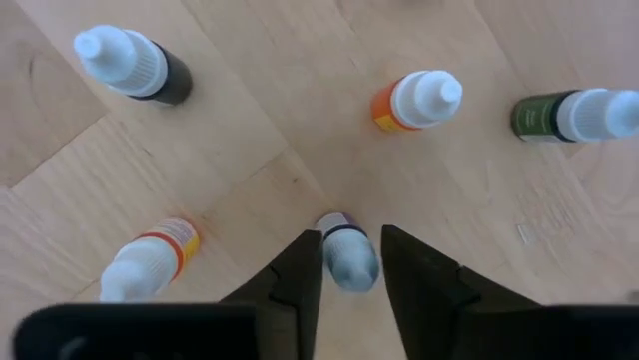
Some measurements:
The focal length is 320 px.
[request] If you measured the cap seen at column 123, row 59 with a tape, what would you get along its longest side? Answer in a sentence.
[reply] The real-world length of the cap seen at column 123, row 59 comes to approximately 2.4cm.
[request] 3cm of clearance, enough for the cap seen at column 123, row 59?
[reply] Yes
